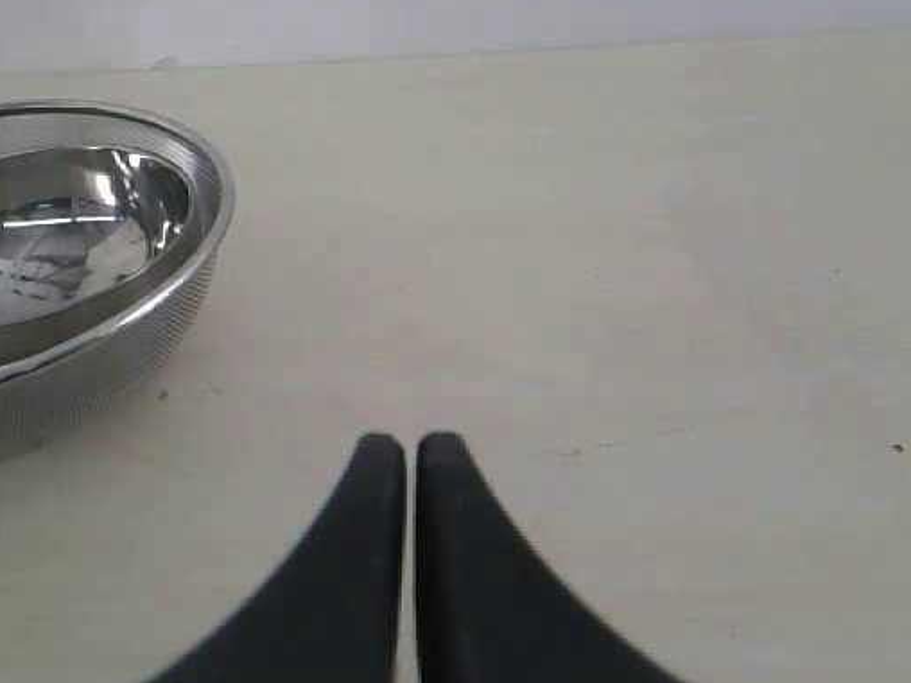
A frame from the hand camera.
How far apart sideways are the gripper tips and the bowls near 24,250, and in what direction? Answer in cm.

Probably 17.9cm left.

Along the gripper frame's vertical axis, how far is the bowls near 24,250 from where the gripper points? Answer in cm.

You'd move 6.7cm down.

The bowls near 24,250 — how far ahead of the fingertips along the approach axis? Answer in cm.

Around 28.1cm forward.

